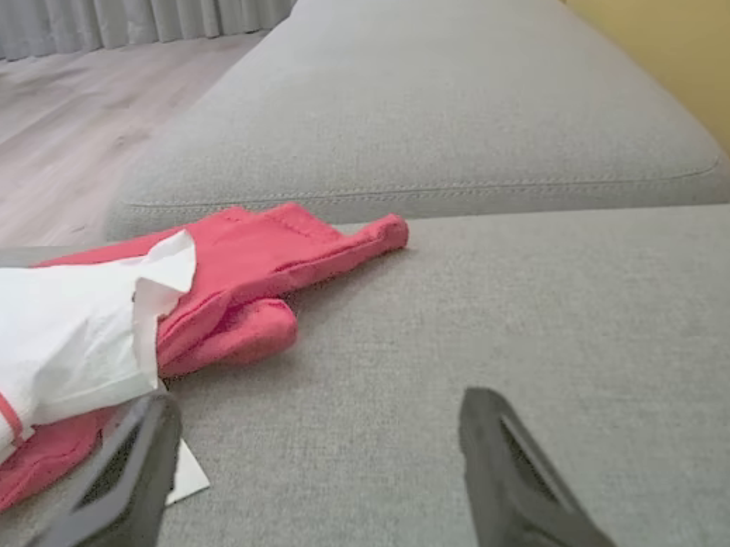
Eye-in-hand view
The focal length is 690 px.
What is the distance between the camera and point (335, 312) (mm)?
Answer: ~295 mm.
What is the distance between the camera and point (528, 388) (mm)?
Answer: ~241 mm.
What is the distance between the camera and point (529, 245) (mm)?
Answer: ~360 mm.
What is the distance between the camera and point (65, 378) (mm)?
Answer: ~217 mm.
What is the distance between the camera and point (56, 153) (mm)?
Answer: ~1960 mm.
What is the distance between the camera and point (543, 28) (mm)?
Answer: ~952 mm.
